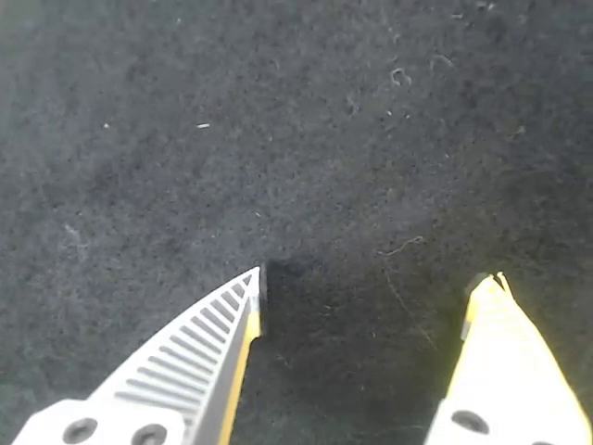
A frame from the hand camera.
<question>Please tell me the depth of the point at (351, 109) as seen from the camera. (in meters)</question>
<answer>0.117 m</answer>
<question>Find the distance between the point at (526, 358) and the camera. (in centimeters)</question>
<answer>8.4 cm</answer>
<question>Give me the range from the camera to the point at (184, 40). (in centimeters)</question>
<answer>11.6 cm</answer>
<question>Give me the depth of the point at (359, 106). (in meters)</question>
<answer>0.117 m</answer>
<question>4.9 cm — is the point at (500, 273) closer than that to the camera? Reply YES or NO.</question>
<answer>NO</answer>
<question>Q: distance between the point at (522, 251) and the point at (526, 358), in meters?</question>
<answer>0.046 m</answer>
